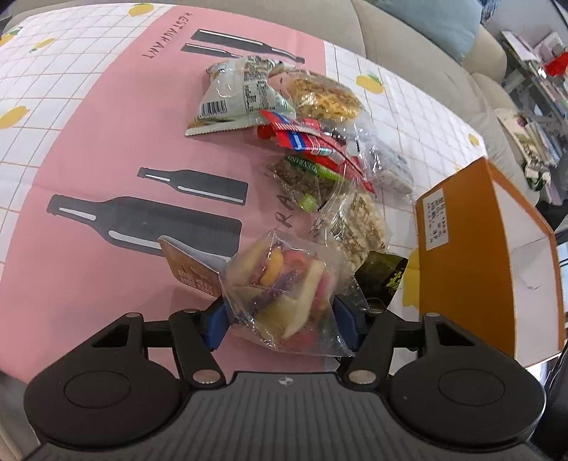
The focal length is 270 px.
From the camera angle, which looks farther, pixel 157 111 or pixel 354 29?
pixel 354 29

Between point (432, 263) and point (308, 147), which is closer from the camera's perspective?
point (308, 147)

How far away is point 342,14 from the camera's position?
0.503 metres

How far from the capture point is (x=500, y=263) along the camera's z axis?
17.2 centimetres

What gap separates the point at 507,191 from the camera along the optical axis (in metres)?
0.237

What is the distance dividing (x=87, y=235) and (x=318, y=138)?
211 mm

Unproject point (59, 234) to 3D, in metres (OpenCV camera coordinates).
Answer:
(-0.185, -0.002, 0.158)

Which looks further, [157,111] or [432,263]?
[432,263]

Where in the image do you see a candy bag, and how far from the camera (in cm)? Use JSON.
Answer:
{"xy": [284, 291], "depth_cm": 13.0}

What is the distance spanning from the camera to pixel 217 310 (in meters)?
0.109

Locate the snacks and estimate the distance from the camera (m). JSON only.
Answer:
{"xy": [312, 142], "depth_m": 0.207}

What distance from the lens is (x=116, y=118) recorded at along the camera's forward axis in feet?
0.682

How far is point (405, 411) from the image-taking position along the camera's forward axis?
4.5 cm

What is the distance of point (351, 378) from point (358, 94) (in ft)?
1.327

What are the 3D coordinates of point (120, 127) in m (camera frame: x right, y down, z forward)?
(-0.162, -0.108, 0.206)

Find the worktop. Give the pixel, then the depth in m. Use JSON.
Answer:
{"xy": [89, 149], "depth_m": 0.188}

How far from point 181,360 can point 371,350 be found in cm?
5.6

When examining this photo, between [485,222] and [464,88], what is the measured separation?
738 millimetres

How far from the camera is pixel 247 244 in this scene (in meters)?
0.214

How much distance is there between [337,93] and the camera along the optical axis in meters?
0.270
